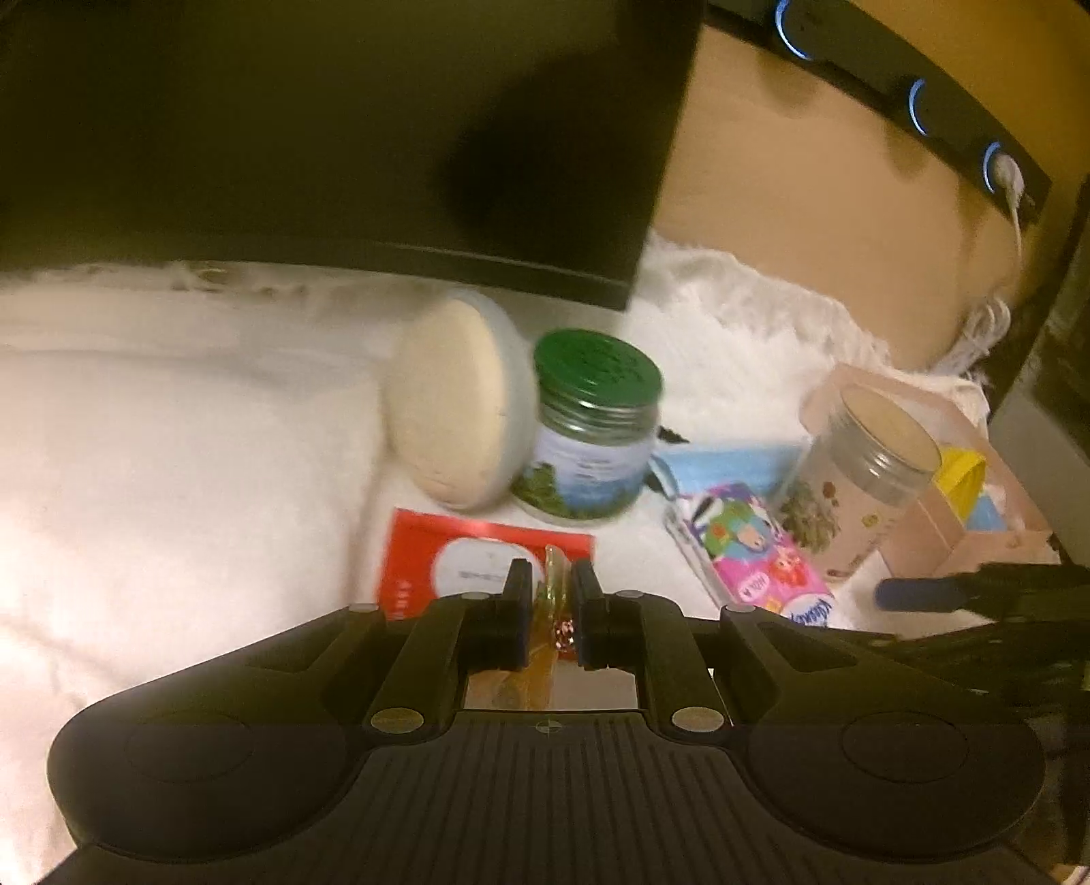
The real-world length of the green-lidded jar seen at [599, 389] comes to approximately 3.8 inches.
The segment joining the pink tissue packet seen at [740, 551] and the green-lidded jar seen at [599, 389] has a length of 4.1 inches.
